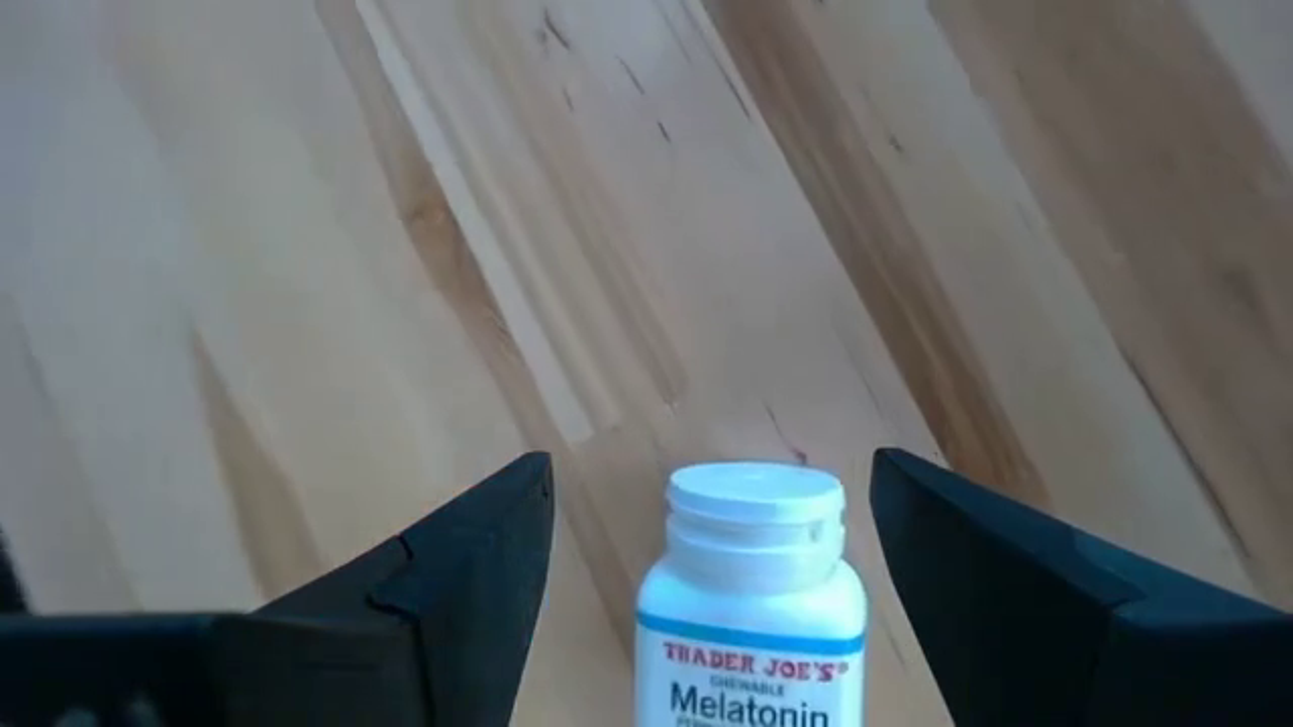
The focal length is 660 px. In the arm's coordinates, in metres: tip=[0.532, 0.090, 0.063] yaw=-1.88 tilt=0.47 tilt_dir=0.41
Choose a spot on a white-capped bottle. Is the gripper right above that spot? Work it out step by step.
White-capped bottle: pixel (752, 596)
Going straight down, the gripper lands at: (776, 435)
Offset right in the image ≈ 0.002 m
Offset up in the image ≈ -0.028 m
Image right, in the arm's axes = (cos(yaw), sin(yaw)) = (cos(-1.88), sin(-1.88)) = (-0.304, -0.953)
Image up, in the arm's axes = (-sin(yaw), cos(yaw)) = (0.953, -0.304)
Move = offset right × image right + offset up × image up = 0.002 × (-0.304, -0.953) + (-0.028) × (0.953, -0.304) = (-0.027, 0.007) m
Goal = tip + move = (0.532, 0.090) + (-0.027, 0.007) = (0.505, 0.097) m
Length of the move = √((-0.027)² + 0.007²) = 0.028 m
Lined up (within 0.02 m)? 0.028 ≥ 0.02, so no
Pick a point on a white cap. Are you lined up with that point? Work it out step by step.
White cap: pixel (760, 493)
Going straight down, the gripper lands at: (776, 435)
Offset right in the image ≈ 0.002 m
Offset up in the image ≈ -0.009 m
Image right, in the arm's axes = (cos(yaw), sin(yaw)) = (cos(-1.88), sin(-1.88)) = (-0.304, -0.953)
Image up, in the arm's axes = (-sin(yaw), cos(yaw)) = (0.953, -0.304)
Move = offset right × image right + offset up × image up = 0.002 × (-0.304, -0.953) + (-0.009) × (0.953, -0.304) = (-0.009, 0.001) m
Goal = tip + move = (0.532, 0.090) + (-0.009, 0.001) = (0.523, 0.091) m
Length of the move = √((-0.009)² + 0.001²) = 0.009 m
Lined up (within 0.02 m)? 0.009 < 0.02, so yes
